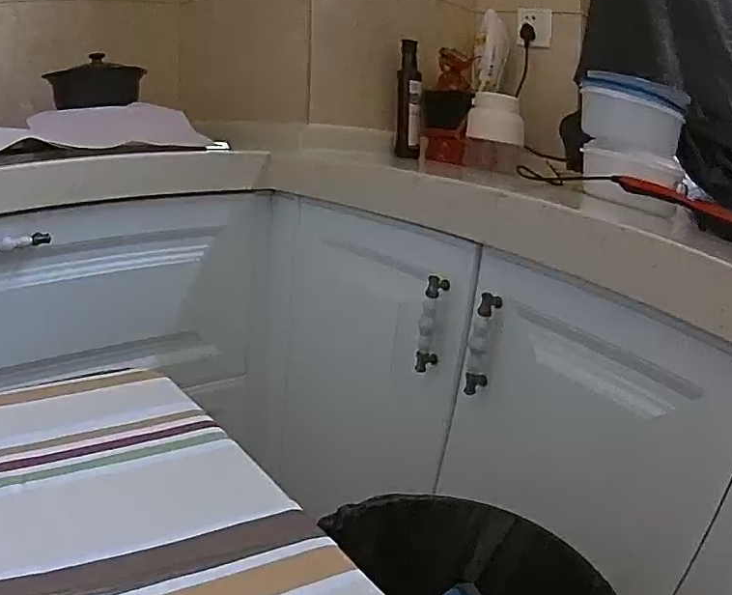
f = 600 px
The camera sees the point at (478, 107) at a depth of 106.5 cm.
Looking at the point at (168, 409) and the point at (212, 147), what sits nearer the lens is the point at (168, 409).
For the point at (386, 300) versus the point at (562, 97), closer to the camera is the point at (386, 300).
